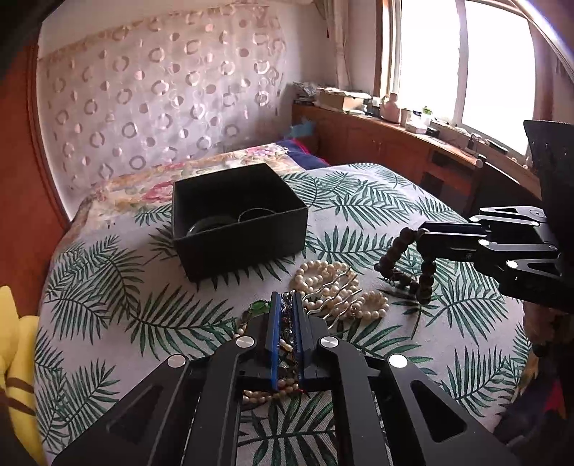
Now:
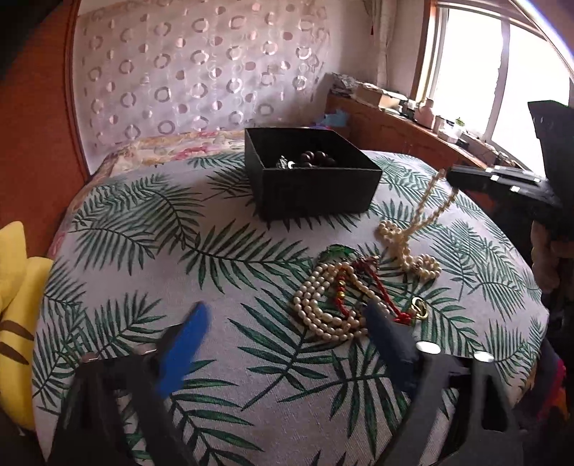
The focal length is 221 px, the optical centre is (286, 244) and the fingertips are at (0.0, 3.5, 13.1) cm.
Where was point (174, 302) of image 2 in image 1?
[124, 368]
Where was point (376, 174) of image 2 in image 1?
[303, 212]
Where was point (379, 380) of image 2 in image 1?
[301, 437]
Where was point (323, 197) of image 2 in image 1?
[244, 250]
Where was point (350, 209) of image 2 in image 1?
[280, 253]
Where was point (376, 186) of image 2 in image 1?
[306, 222]
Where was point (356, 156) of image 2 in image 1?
[285, 194]
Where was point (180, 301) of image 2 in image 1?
[128, 368]
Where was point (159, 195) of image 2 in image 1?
[110, 261]
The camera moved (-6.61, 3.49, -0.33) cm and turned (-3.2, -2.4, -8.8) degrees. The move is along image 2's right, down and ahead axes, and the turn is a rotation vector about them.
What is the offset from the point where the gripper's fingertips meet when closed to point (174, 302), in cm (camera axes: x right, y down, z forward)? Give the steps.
In image 1: (124, 368)
Lens distortion: too large to triangulate
Depth ≈ 14.2 cm
Right of the camera ≈ -8.2 cm
Down from the camera ≈ 4.2 cm
From the fingertips = (right, down, depth) - fingertips = (-8.2, 4.2, 14.2) - (0.0, 3.5, 13.1) = (-8.2, 0.7, 1.1) cm
If I closed now, would that point be between the fingertips? no
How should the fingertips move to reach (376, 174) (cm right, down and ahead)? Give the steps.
In image 1: (303, 212)
Lens distortion: too large to triangulate
Depth ≈ 20.5 cm
Right of the camera ≈ 9.2 cm
Down from the camera ≈ -7.1 cm
From the fingertips = (right, down, depth) - fingertips = (9.2, -7.1, 20.5) - (0.0, 3.5, 13.1) = (9.2, -10.6, 7.4) cm
If I closed now, would that point be between the fingertips? no
